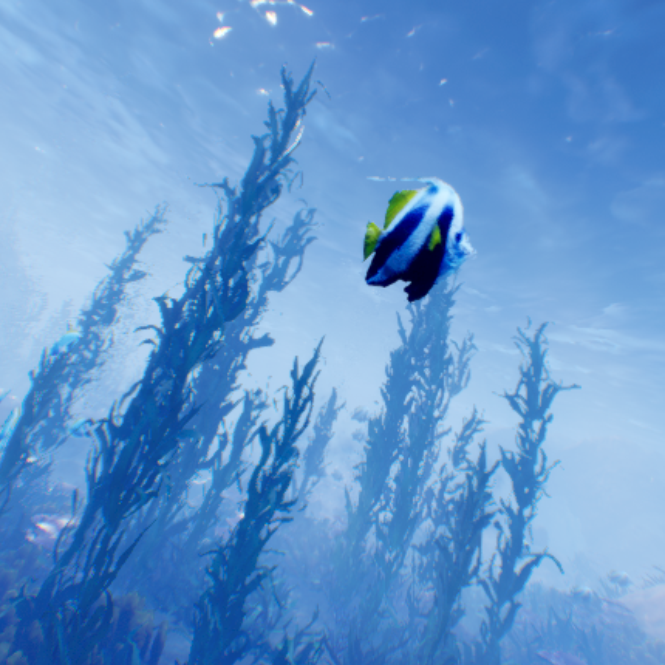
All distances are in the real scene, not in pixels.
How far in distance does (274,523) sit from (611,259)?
1404cm

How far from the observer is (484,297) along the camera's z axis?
2430cm

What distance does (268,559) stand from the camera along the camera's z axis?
11207 millimetres

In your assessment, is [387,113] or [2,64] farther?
[2,64]

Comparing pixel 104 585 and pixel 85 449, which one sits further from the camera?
pixel 85 449

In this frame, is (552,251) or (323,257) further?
(323,257)

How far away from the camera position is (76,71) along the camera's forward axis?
57.8 ft

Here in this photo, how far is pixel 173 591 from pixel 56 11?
1577cm

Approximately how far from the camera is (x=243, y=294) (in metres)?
7.05

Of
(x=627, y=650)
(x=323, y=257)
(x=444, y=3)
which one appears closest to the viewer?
(x=444, y=3)

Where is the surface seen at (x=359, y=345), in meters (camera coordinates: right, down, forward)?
(2.86, 1.05, 46.88)

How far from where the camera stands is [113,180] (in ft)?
87.7

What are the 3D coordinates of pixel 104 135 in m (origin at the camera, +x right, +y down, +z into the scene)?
(-9.54, -8.51, 21.80)

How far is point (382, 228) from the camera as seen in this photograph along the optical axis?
20792 mm

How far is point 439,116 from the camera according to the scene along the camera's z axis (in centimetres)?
1285

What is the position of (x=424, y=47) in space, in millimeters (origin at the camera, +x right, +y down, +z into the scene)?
(2164, -6626, 10822)

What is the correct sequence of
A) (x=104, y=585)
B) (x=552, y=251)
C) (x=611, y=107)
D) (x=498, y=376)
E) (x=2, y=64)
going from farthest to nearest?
(x=498, y=376) → (x=2, y=64) → (x=552, y=251) → (x=611, y=107) → (x=104, y=585)

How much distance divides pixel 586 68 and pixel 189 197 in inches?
786

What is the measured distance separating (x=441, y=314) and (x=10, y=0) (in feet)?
51.4

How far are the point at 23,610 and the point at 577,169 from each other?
1447 centimetres

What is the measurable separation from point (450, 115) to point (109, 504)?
1163 centimetres

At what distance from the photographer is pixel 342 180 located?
59.4 ft

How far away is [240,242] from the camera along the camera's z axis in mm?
6855
